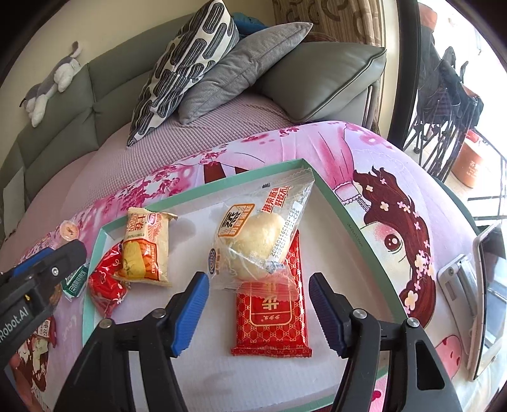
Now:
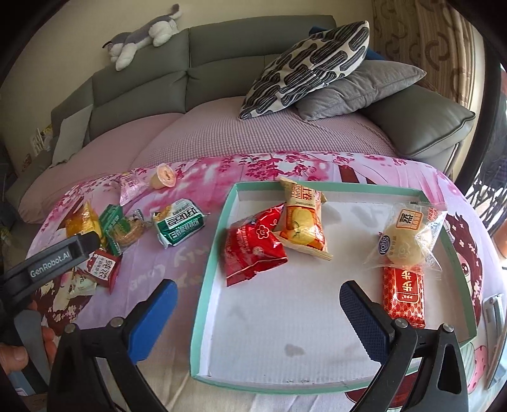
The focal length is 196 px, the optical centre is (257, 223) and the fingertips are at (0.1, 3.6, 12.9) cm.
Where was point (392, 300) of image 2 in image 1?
[244, 326]
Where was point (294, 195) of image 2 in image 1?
[128, 229]
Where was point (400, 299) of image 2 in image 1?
[257, 323]
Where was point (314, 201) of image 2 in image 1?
[145, 229]
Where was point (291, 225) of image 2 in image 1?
[122, 263]
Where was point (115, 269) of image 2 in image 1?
[52, 327]
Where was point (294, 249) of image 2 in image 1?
[142, 282]
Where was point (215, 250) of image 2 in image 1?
[88, 298]
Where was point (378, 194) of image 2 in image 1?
[241, 185]
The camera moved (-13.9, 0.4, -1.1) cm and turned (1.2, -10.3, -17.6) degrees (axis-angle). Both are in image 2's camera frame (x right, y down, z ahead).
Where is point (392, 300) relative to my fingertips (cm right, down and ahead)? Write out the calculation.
In image 1: (244, 326)
Lens distortion: too large to triangulate
Estimated depth ≈ 14.4 cm
Right of the camera ≈ 13.1 cm
Down from the camera ≈ 7.4 cm
From the fingertips = (right, down, depth) - fingertips = (13.1, 7.4, 14.4) - (0.1, 3.6, 12.9) = (13.0, 3.8, 1.5) cm
Would closing now pinch that exact spot? no
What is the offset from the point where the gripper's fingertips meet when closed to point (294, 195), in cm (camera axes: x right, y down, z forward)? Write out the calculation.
In image 1: (128, 229)
Lens distortion: too large to triangulate
Estimated depth ≈ 20.6 cm
Right of the camera ≈ 4.1 cm
Down from the camera ≈ -3.0 cm
From the fingertips = (right, down, depth) - fingertips = (4.1, -3.0, 20.6) - (0.1, 3.6, 12.9) = (4.0, -6.6, 7.7) cm
Would closing now pinch that exact spot? no
